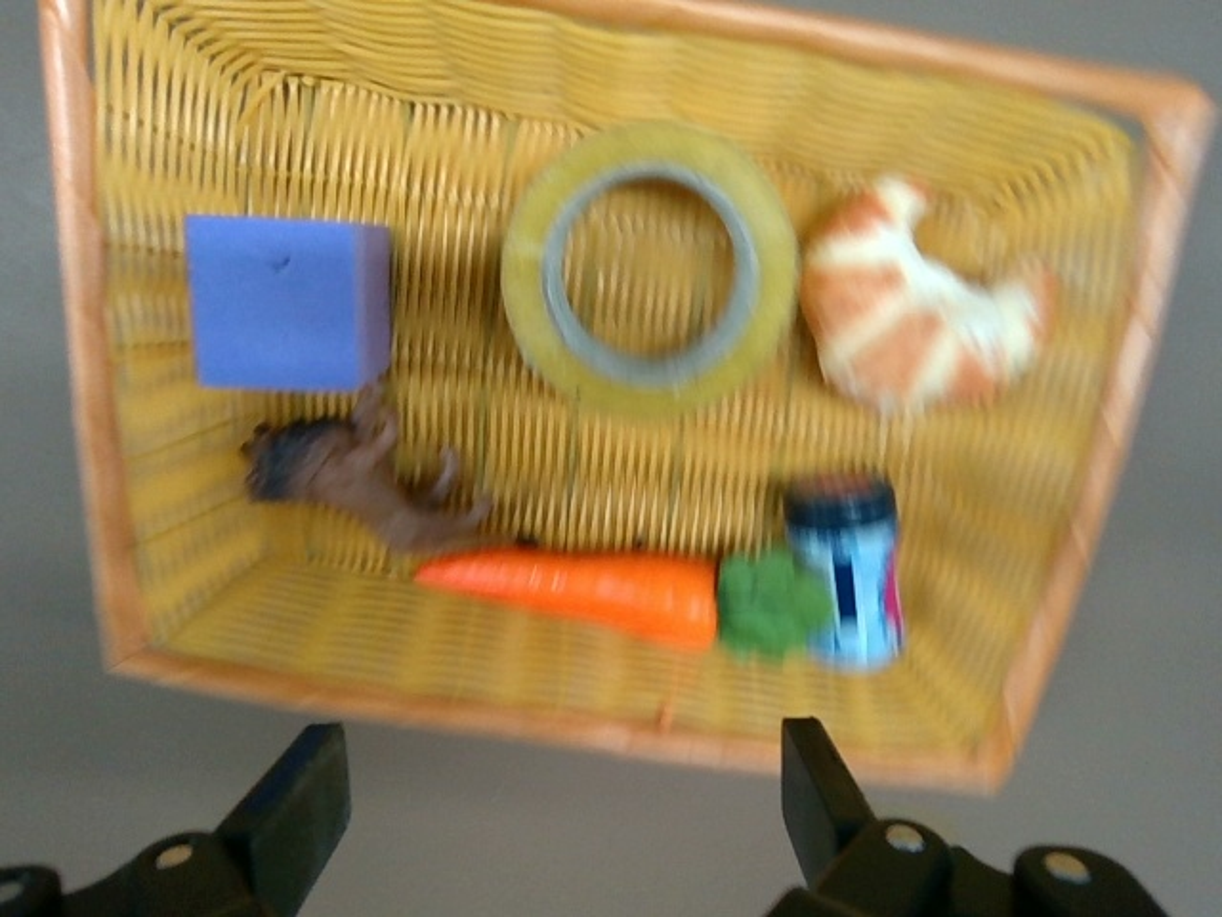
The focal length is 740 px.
Would you mind estimating how wide the tape is? In cm, please. Use a full sentence.
The breadth of the tape is about 11.0 centimetres.

How far is it from the tape seen at (613, 381) over to the brown basket seen at (409, 115)? In cm, please. Use a full sentence.
A straight line from the tape seen at (613, 381) to the brown basket seen at (409, 115) would be 14.2 centimetres long.

